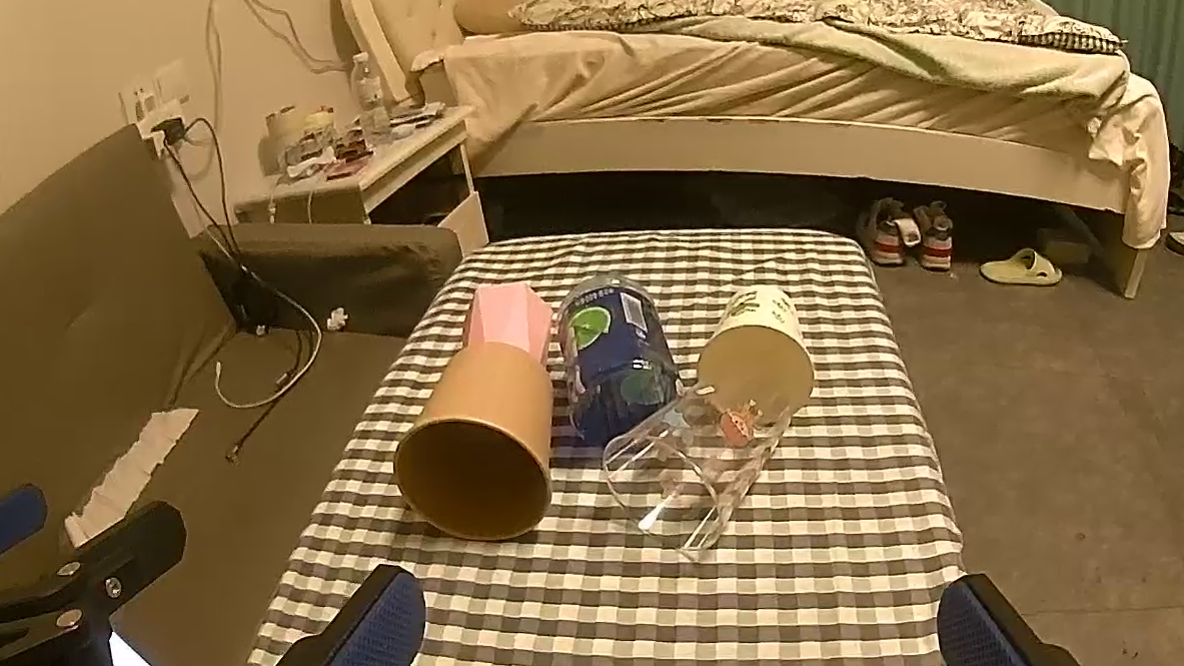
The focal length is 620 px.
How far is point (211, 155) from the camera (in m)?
0.931
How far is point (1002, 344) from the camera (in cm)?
126.7
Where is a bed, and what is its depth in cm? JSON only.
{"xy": [786, 54], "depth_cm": 123.2}
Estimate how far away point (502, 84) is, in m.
1.370
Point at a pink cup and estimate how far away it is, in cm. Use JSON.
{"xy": [510, 319], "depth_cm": 40.5}
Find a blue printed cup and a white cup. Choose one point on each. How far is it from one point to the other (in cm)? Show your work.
Blue printed cup: pixel (616, 355), depth ≈ 35.6 cm
White cup: pixel (756, 350), depth ≈ 36.6 cm
Offset in the image plane ≈ 8.2 cm
Depth offset = 36.6 - 35.6 = 1.0 cm
Total distance = sqrt(offset in the image plane^2 + depth offset^2) = sqrt(8.2^2 + 1.0^2) = 8.3 cm
